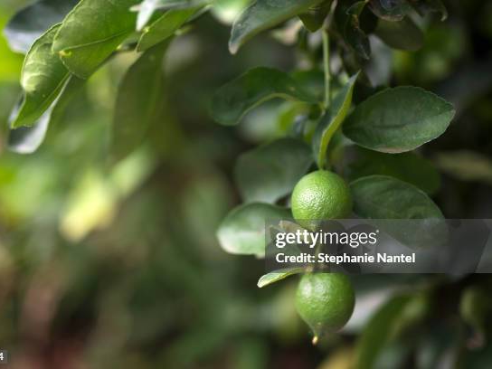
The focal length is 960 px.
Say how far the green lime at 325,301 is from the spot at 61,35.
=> 22.6 cm
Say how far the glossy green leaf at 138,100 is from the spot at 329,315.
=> 22.8 cm
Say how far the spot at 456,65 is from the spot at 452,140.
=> 7.0 cm
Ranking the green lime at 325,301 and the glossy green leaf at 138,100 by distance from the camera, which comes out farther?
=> The glossy green leaf
